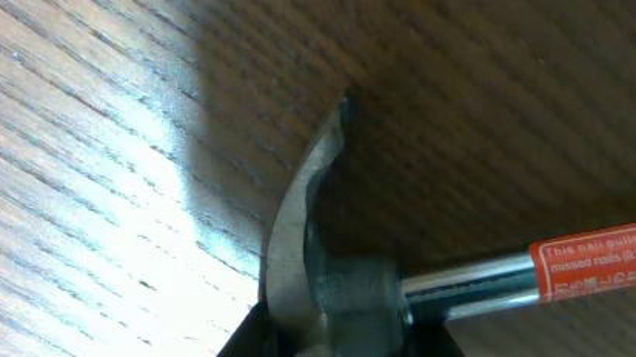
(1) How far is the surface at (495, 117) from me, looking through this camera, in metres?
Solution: 0.079 metres.
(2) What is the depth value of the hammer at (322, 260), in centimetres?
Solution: 8.7 centimetres.
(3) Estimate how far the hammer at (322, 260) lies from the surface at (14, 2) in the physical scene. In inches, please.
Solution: 2.5 inches.
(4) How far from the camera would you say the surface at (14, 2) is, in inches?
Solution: 3.0 inches.
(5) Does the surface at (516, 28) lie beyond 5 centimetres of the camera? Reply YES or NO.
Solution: YES.
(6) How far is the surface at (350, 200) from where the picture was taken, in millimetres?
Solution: 87 millimetres.
